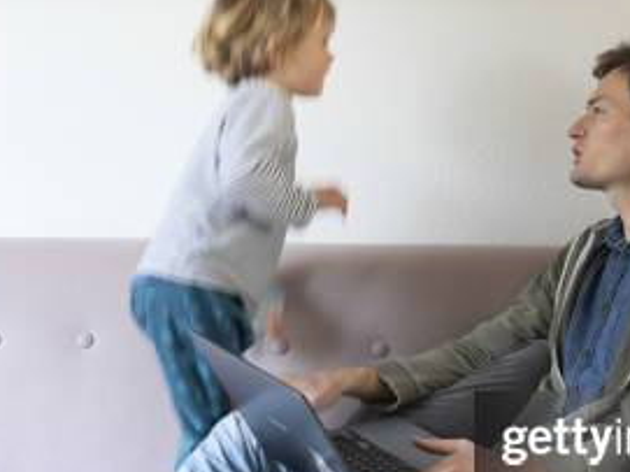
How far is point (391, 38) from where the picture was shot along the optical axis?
92.5 inches

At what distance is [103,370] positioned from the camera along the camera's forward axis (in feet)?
7.08

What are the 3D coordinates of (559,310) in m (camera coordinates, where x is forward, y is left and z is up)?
(1.91, -0.39, -0.12)

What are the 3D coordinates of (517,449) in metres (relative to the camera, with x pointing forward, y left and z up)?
(1.64, -0.28, -0.29)

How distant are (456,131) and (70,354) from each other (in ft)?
2.75

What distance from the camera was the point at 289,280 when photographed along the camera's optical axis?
2163 millimetres

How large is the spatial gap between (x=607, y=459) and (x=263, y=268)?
2.22 feet

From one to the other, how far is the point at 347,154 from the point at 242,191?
1.66 ft

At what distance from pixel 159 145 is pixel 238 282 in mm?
569

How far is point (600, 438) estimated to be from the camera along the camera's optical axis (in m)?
1.61

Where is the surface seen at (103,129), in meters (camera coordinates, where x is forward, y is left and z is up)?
(2.45, 0.42, 0.21)

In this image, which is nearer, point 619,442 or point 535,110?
point 619,442

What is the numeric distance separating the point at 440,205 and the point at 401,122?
18 cm

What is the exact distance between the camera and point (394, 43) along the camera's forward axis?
92.5 inches

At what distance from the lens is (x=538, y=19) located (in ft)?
7.56

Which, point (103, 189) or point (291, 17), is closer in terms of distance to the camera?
point (291, 17)

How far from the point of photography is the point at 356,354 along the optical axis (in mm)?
2112

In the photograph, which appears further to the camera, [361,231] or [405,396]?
[361,231]

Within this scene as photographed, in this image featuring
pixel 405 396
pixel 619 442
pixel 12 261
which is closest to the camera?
pixel 619 442

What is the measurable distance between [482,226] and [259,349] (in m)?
0.53

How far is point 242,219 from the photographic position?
1973 millimetres

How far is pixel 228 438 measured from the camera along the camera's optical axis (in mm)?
1775

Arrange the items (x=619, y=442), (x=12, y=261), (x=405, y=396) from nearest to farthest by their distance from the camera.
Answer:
(x=619, y=442) < (x=405, y=396) < (x=12, y=261)
